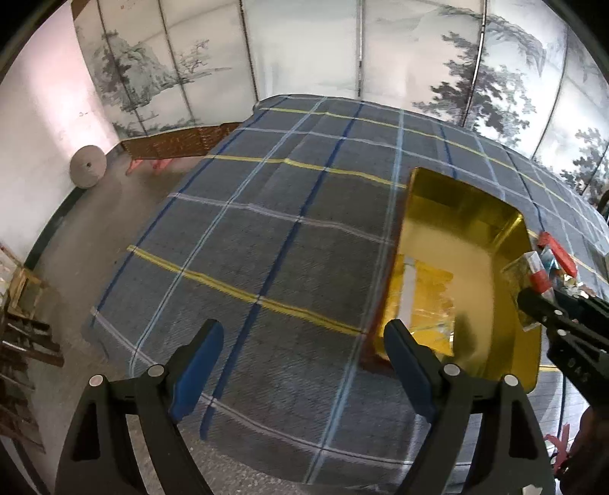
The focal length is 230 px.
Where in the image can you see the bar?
(529, 274)

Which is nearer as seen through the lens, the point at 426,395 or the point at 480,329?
the point at 426,395

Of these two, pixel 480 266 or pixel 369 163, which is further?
pixel 369 163

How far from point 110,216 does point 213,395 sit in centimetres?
185.3

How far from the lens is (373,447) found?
0.451 feet

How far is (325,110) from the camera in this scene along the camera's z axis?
0.47m

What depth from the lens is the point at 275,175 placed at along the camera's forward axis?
330 millimetres

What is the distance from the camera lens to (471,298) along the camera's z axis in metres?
0.21

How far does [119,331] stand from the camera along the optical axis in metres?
0.20

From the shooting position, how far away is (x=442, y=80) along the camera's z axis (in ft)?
2.05

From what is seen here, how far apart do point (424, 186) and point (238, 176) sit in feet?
0.88

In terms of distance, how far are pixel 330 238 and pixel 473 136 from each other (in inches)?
20.45

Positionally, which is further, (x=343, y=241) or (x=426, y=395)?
(x=343, y=241)

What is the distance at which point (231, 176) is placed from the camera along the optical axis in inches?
13.27

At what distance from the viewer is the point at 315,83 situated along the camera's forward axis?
0.85 metres

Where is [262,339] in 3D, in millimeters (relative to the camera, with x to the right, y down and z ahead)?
(-37, 72, 201)

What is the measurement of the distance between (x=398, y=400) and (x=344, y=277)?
0.13 m

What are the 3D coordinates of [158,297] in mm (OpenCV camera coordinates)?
(-165, 44, 229)
